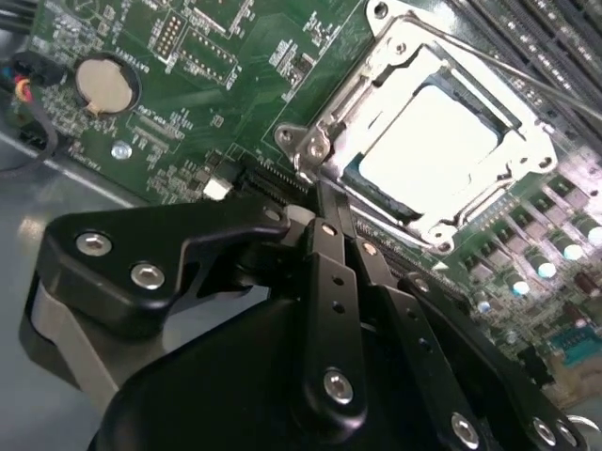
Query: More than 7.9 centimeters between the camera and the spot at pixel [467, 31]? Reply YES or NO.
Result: YES
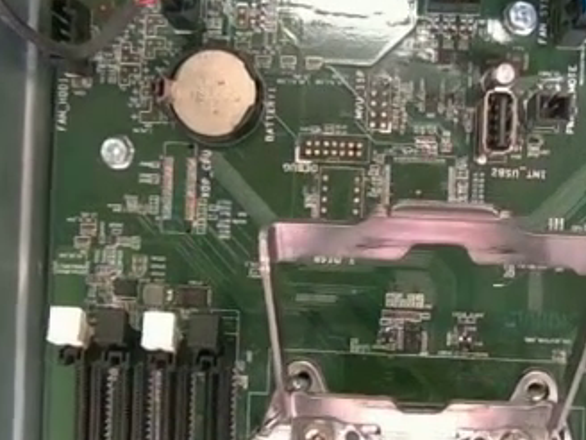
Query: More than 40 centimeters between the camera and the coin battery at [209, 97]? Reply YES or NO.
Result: NO
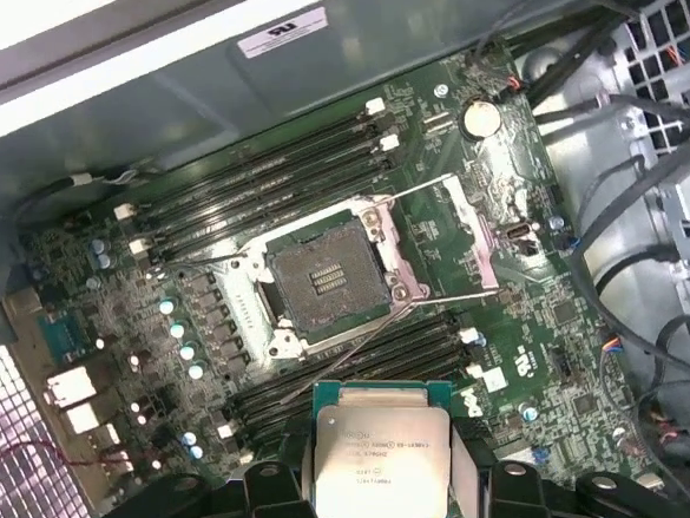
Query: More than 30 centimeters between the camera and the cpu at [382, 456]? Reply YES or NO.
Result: NO
